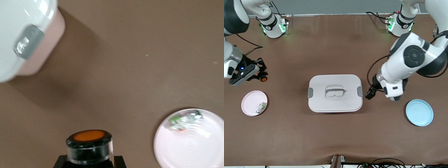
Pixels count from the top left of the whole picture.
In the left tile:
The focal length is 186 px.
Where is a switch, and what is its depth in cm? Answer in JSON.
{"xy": [89, 147], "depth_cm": 12.7}
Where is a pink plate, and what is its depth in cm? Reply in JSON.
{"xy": [197, 149], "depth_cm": 46.4}
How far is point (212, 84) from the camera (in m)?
0.46
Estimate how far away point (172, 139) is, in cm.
47.1
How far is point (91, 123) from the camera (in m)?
0.50
